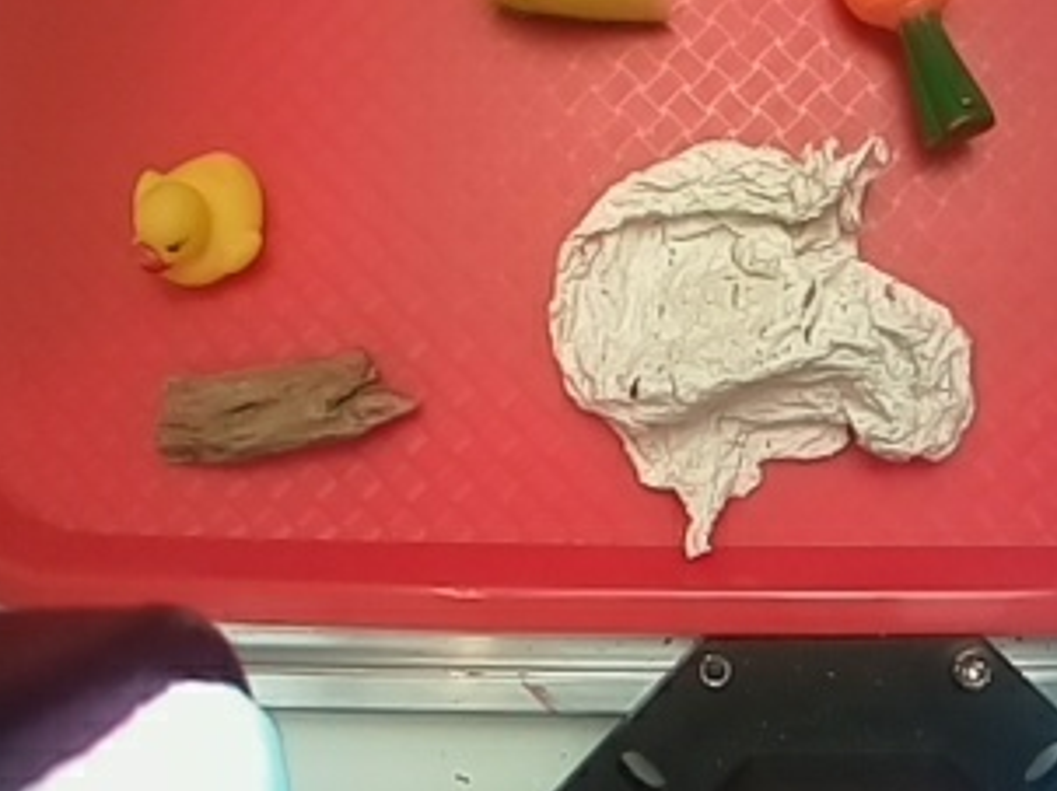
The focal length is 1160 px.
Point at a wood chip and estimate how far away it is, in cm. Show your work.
Pixel: (278, 414)
Opposite edges: (159, 429), (398, 391)
Apparent size = √((398 - 159)² + (429 - 391)²) = 242 px
Real size ≈ 6.2 cm
Distance from the camera = focal length · real size / apparent size = 1160 · 6.2 / 242 = 29.7 cm
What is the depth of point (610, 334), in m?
0.291
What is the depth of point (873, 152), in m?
0.298
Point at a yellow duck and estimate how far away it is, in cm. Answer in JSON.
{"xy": [197, 222], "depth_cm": 29.3}
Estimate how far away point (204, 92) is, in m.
0.303
